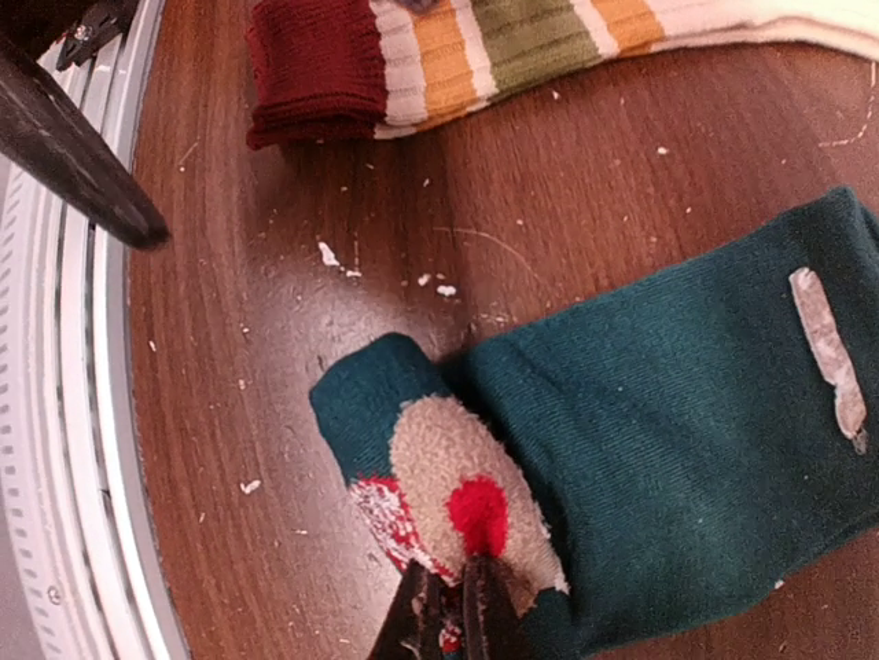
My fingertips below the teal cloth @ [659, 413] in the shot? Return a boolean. True
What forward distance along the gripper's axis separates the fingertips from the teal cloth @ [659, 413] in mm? Approx. 15 mm
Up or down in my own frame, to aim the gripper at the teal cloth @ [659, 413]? Up
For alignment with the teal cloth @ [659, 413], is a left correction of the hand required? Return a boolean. False
